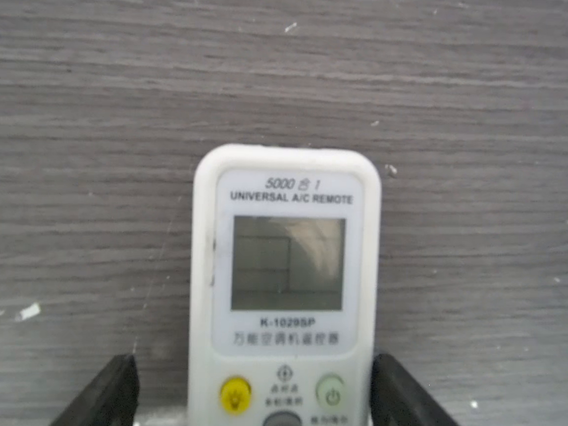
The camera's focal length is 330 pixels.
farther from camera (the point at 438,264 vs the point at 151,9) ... the point at 438,264
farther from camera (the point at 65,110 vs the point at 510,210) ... the point at 510,210
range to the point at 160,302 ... 4.0 inches
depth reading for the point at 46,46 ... 3.4 inches
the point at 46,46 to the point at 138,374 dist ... 3.8 inches
